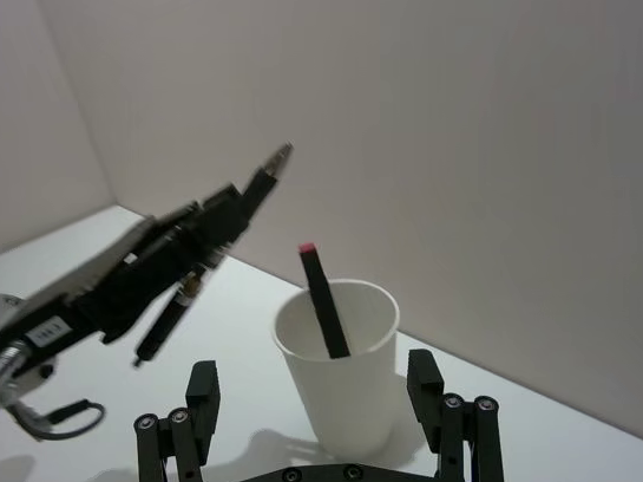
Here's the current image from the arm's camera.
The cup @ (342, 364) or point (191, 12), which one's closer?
the cup @ (342, 364)

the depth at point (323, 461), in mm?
351 millimetres

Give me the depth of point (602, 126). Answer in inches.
10.0 inches

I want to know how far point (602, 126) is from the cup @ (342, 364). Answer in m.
0.196 metres

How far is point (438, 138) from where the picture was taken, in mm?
331 millimetres

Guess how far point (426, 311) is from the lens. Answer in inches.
16.6 inches

